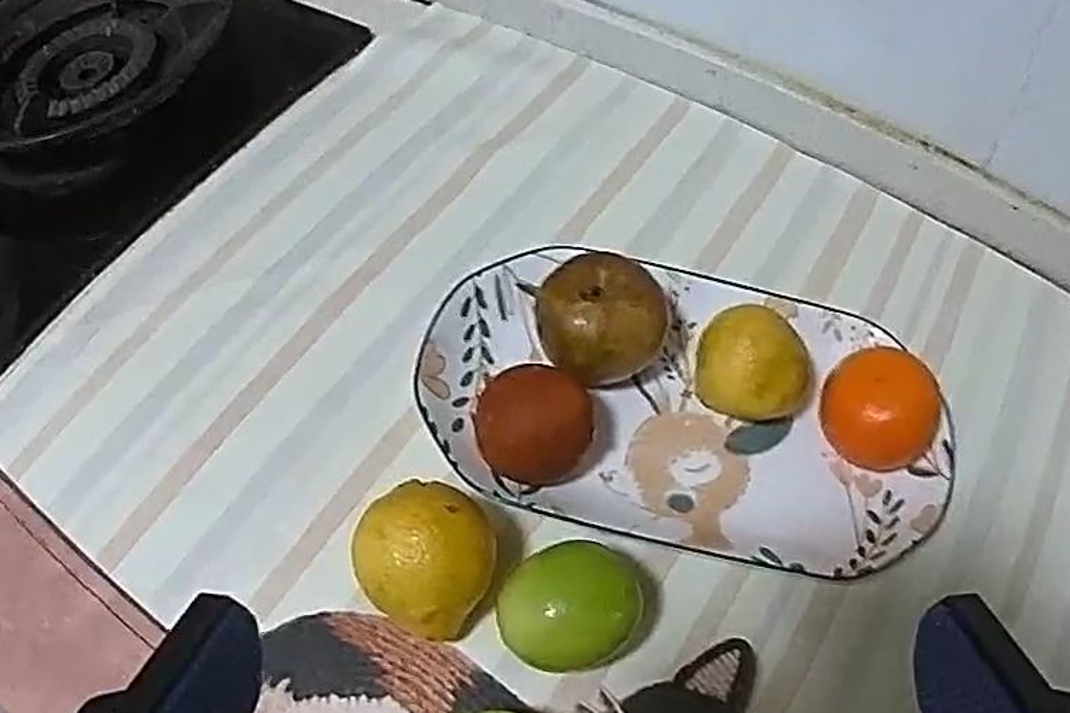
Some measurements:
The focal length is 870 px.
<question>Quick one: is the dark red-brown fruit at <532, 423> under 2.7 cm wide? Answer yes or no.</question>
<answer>No</answer>
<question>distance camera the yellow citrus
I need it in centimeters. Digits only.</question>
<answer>40.8</answer>
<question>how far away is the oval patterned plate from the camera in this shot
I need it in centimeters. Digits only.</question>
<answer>41.2</answer>
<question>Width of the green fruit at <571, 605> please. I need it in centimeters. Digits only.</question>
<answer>6.6</answer>
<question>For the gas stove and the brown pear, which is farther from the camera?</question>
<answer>gas stove</answer>
